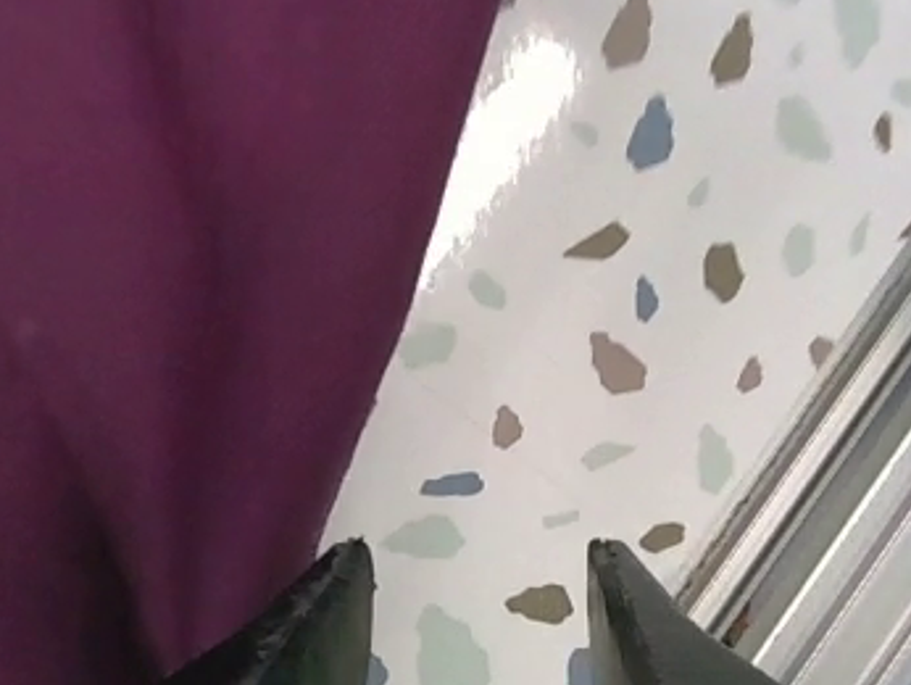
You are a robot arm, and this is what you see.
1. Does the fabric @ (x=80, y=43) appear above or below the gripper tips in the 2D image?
Above
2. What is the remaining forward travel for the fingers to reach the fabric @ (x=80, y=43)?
Approximately 67 millimeters
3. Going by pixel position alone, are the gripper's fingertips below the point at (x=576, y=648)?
No
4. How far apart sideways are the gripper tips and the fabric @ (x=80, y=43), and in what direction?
Left 64 millimeters
